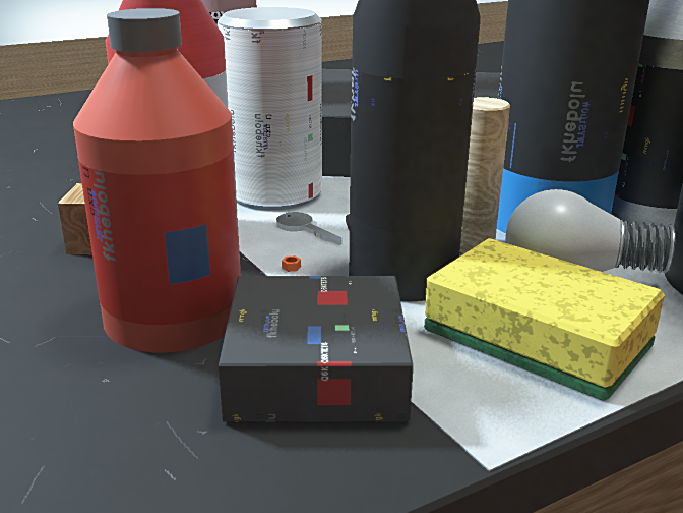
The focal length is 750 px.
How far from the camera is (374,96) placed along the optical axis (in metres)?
0.349

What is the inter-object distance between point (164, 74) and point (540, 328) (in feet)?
0.626

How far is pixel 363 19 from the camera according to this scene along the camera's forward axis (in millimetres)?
341

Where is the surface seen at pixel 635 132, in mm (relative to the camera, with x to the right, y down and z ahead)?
(179, -75, 461)

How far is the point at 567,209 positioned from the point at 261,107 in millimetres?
197

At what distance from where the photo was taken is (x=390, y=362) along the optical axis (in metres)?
0.289

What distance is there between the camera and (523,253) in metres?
0.375

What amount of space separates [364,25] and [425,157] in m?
0.066

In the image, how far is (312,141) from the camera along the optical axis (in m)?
0.490

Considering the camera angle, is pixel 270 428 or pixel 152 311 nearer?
pixel 270 428

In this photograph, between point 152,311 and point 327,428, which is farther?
point 152,311

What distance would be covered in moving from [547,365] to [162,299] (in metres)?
0.172

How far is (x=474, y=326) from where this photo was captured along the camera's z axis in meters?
0.344

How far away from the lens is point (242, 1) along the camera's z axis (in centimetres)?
53.3

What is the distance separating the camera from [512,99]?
43.7 centimetres

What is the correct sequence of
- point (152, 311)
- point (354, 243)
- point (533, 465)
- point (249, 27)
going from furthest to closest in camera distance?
point (249, 27) → point (354, 243) → point (152, 311) → point (533, 465)

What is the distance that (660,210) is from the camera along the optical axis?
46.9 cm

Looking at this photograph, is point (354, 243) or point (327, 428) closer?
point (327, 428)

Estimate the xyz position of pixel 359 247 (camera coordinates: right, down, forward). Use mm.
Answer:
(9, -4, 390)

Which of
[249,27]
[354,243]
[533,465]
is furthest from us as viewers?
[249,27]

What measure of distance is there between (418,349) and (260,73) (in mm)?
207

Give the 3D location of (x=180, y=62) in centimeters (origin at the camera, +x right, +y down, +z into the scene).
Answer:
(-6.9, -8.2, 31.6)

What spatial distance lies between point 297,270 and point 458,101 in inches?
5.19
